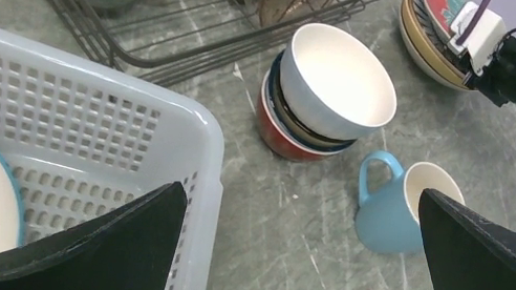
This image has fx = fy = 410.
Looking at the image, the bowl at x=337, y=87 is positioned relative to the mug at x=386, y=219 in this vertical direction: up.
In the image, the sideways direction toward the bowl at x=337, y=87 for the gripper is right.
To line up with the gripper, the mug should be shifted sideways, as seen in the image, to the left.
